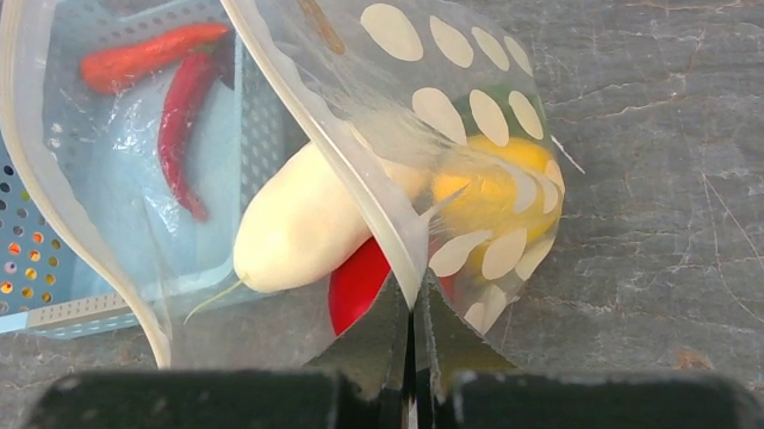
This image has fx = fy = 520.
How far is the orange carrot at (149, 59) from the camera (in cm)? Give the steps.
Physical size: about 12.7 cm
Opposite edges: (83, 79), (217, 39)
Apparent size = sqrt((217 - 83)^2 + (79 - 39)^2) = 140 px
Distance from the camera = focal length * physical size / apparent size = 520 * 12.7 / 140 = 47.2 cm
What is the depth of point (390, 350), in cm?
8.7
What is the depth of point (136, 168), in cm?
43.7
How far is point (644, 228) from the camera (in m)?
0.328
